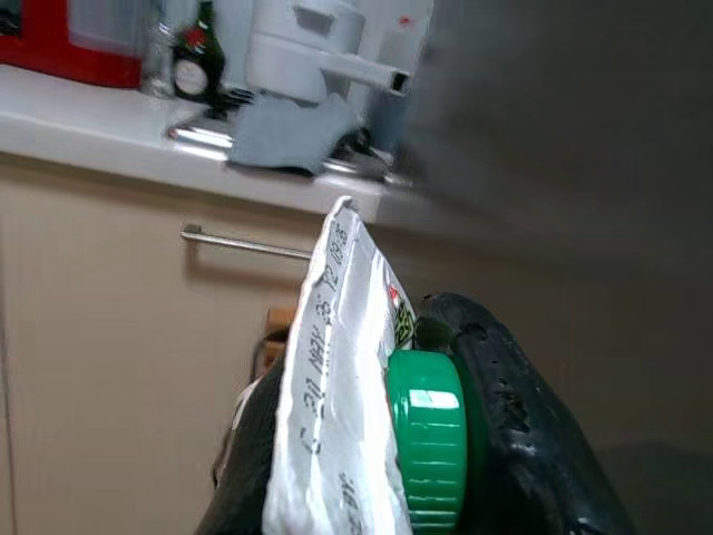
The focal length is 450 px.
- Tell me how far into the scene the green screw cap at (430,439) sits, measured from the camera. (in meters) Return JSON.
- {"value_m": 0.065}
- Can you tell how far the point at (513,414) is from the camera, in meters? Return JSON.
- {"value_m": 0.061}
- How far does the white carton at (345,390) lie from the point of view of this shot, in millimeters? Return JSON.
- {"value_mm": 65}
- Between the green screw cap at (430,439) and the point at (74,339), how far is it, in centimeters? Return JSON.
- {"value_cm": 59.7}
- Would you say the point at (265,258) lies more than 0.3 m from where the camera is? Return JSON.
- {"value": true}
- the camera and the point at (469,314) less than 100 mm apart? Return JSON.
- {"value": true}
